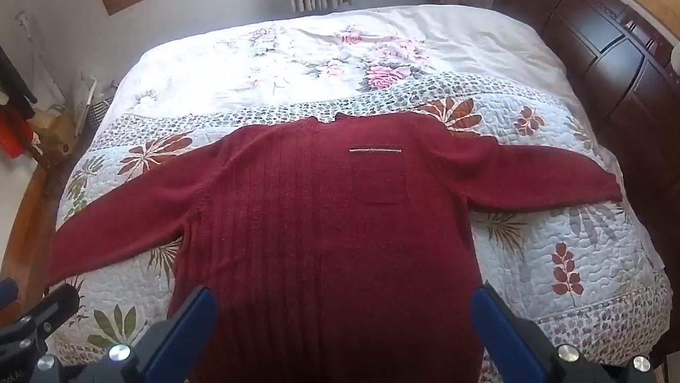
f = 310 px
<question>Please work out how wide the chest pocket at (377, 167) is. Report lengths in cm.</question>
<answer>It's about 8.4 centimeters across.</answer>
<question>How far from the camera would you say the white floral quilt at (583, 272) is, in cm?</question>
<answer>40.4 centimeters or so.</answer>
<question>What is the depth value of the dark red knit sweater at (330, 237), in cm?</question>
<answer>Close to 41.4 centimeters.</answer>
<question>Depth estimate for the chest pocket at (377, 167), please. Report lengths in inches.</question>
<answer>Looks like 18.6 inches.</answer>
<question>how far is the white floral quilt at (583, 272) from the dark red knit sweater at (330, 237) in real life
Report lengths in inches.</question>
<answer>Around 17.4 inches.</answer>
